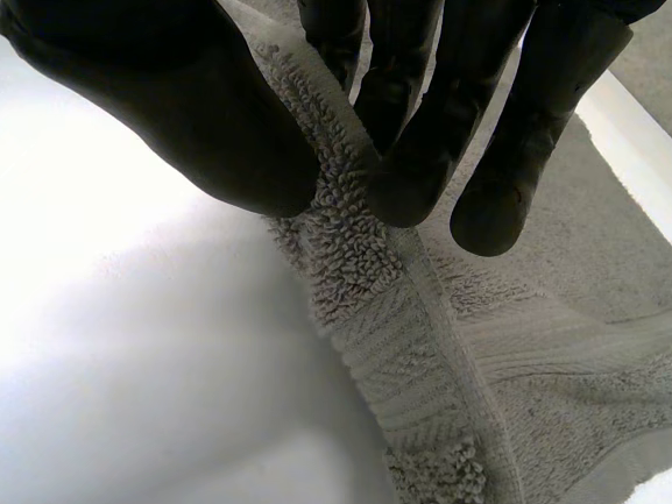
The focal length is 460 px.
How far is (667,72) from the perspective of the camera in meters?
0.608

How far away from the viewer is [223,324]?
0.622 feet

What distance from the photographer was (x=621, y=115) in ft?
1.847

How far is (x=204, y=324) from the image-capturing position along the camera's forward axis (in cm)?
18.7

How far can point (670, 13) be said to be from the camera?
0.600 meters

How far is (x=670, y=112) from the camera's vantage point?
60.9cm

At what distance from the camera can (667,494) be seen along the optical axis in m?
0.216

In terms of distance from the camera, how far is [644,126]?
584 millimetres
